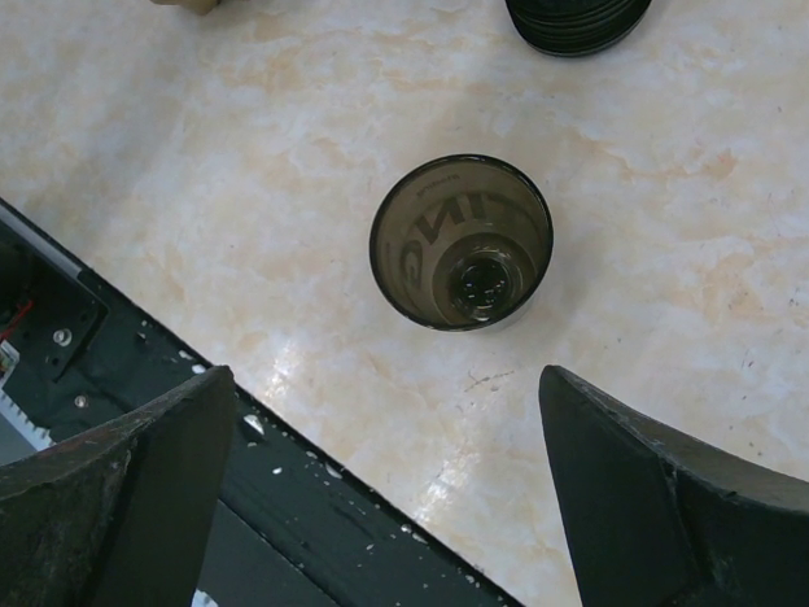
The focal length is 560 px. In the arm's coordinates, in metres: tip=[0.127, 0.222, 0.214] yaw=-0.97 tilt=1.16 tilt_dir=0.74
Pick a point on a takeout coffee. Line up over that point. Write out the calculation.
Takeout coffee: at (460, 243)
Where the gripper would land: (493, 421)
Error right in the image: about -0.012 m
Error up in the image: about 0.108 m
Image right, in the arm's axes = (cos(yaw), sin(yaw)) = (cos(-0.97), sin(-0.97)) = (0.565, -0.825)
Image up, in the arm's axes = (-sin(yaw), cos(yaw)) = (0.825, 0.565)
Move = error right * image right + error up * image up = -0.012 * (0.565, -0.825) + 0.108 * (0.825, 0.565) = (0.082, 0.071) m
New position = tip + move = (0.127, 0.222) + (0.082, 0.071) = (0.209, 0.293) m
Length of the move = sqrt(0.082^2 + 0.071^2) = 0.108 m
Already lined up (within 0.02 m)? 0.108 >= 0.02, so no
